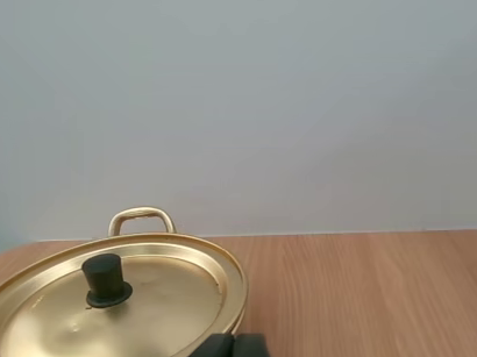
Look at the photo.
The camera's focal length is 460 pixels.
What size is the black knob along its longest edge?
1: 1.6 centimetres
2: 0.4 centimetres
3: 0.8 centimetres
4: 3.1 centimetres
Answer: 4
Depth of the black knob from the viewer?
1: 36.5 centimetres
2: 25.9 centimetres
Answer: 2
